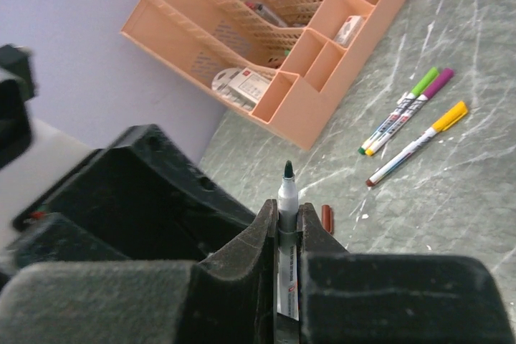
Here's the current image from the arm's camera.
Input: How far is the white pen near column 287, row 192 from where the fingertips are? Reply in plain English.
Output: About 2.6 centimeters from the white pen near column 287, row 192.
